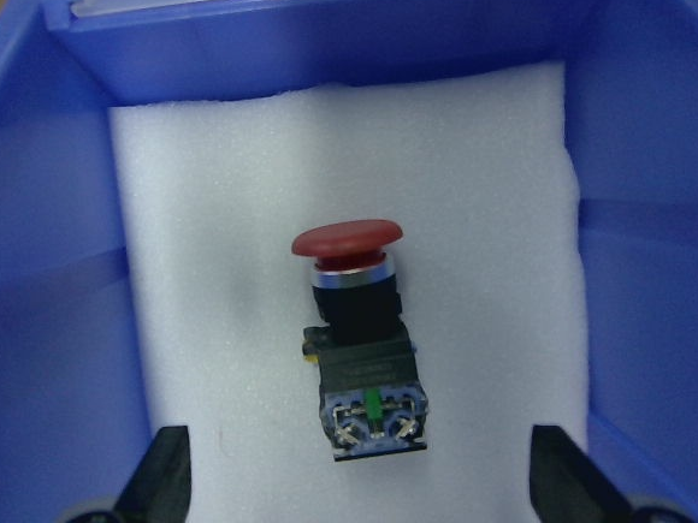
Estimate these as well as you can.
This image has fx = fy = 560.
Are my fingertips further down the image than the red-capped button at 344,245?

yes

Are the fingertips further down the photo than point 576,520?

no

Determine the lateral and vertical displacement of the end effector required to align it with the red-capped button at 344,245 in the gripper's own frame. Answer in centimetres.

0.5 centimetres left and 5.2 centimetres up

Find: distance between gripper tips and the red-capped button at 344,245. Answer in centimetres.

5.8 centimetres

